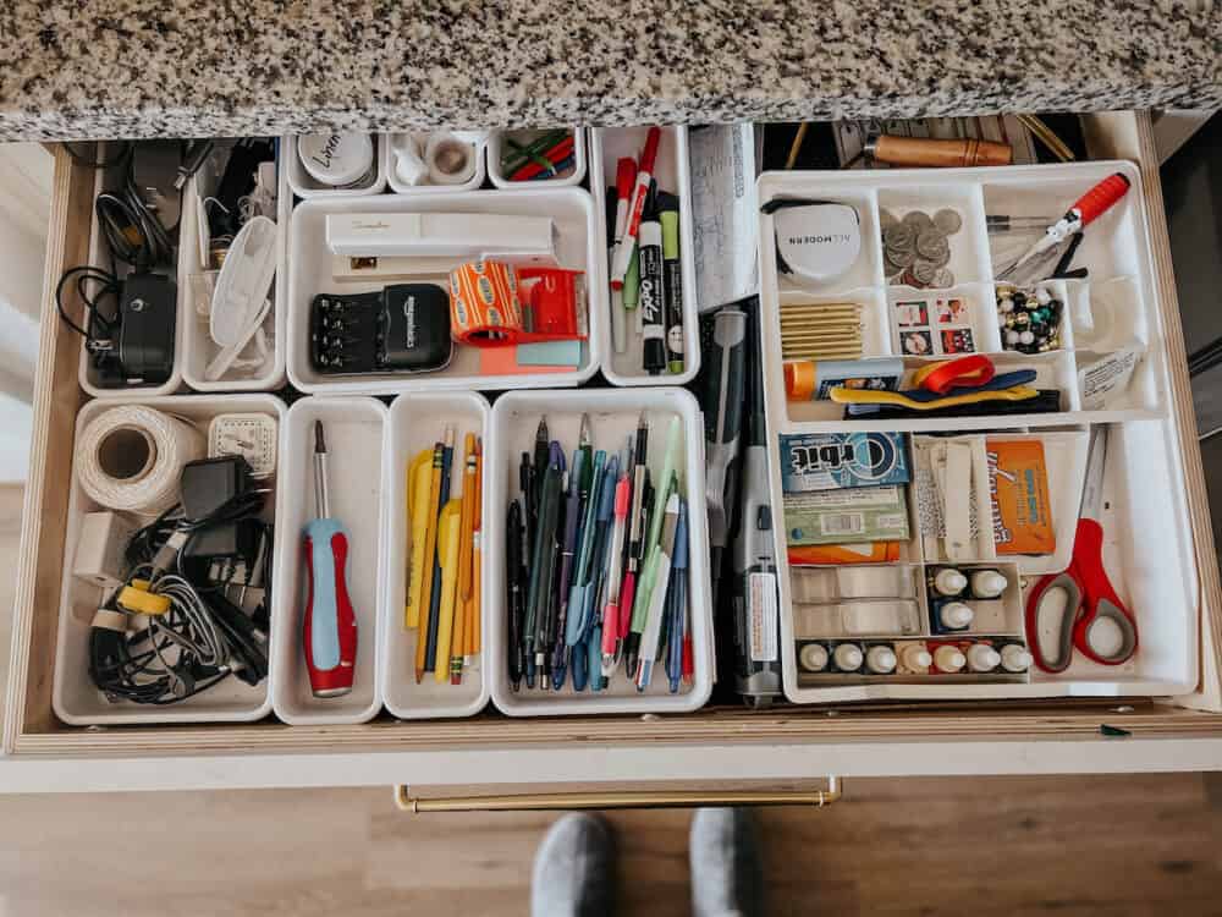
What's the camera's distance to the yellow pencil at pixel x=428, y=563?
Answer:
563 millimeters.
Tell me the distance from the viewpoint to the red handled scissors at pixel x=1083, y=587.
Answer:
550 millimeters.
1000 millimeters — is the white divided organizer at pixel x=1062, y=437 closer than that to the camera?
Answer:
Yes.
